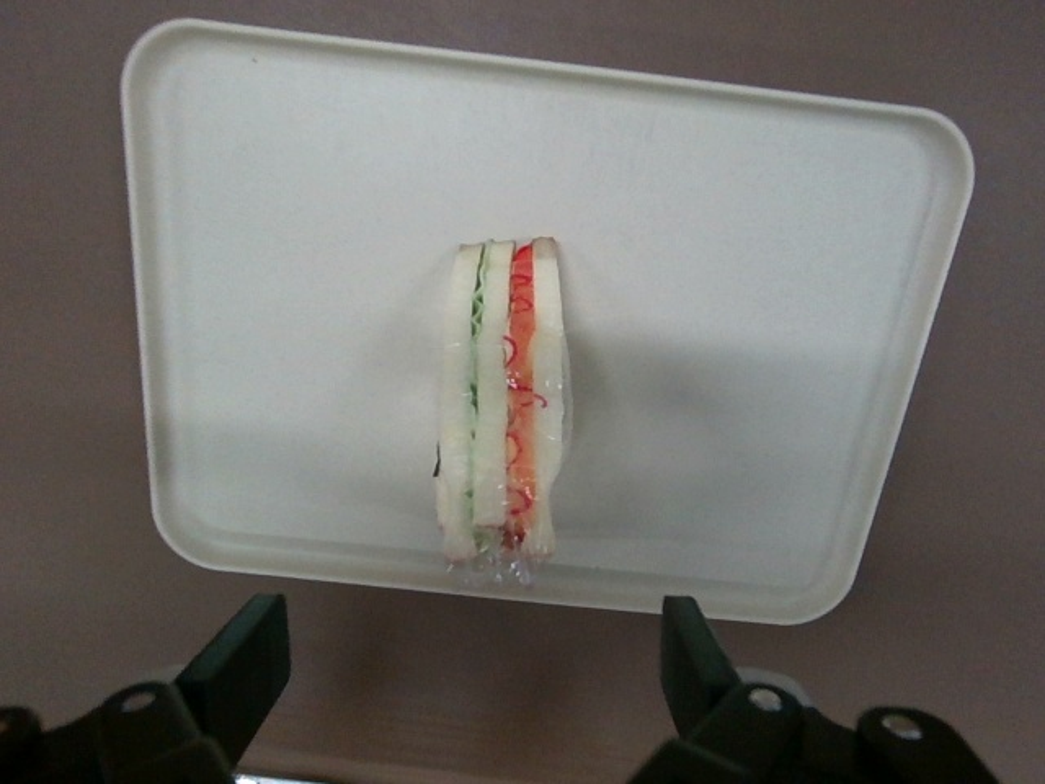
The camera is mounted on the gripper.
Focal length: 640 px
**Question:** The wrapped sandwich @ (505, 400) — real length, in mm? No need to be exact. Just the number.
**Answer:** 145

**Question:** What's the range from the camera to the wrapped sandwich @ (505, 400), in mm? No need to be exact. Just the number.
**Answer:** 259

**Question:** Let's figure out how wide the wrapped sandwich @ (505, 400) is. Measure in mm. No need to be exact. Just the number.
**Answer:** 52

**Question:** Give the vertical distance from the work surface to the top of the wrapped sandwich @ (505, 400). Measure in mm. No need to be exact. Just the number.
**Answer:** 71

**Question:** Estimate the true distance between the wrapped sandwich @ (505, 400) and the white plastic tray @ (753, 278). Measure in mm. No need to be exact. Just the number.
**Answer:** 139

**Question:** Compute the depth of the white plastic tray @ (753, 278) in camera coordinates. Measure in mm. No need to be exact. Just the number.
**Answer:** 303

